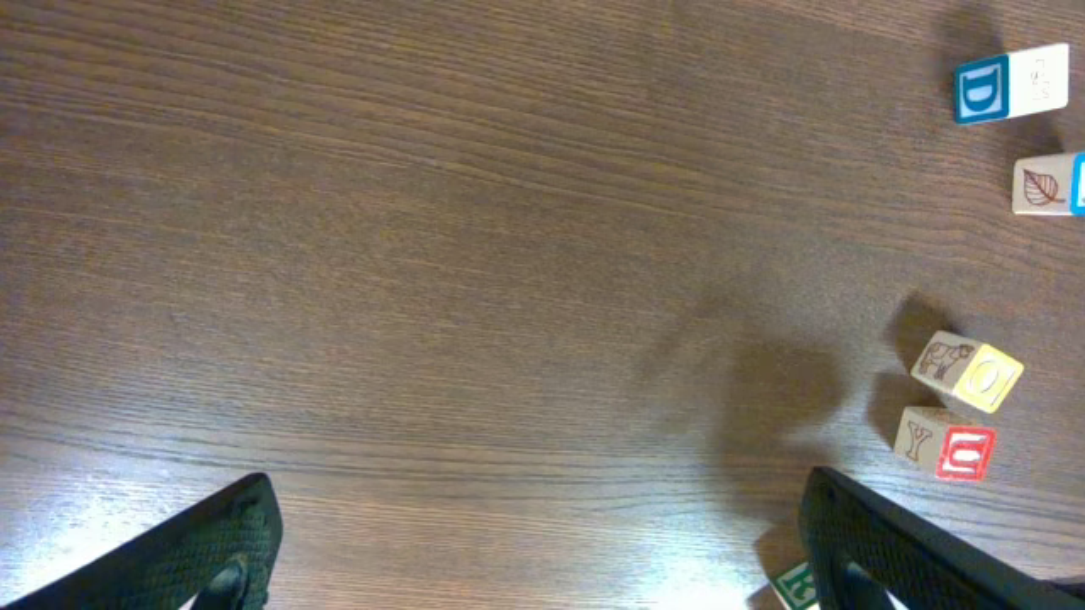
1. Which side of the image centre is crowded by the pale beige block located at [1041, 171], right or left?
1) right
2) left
1
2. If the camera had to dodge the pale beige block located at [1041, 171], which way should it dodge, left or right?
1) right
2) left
2
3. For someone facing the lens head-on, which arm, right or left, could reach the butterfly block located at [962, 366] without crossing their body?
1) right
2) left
2
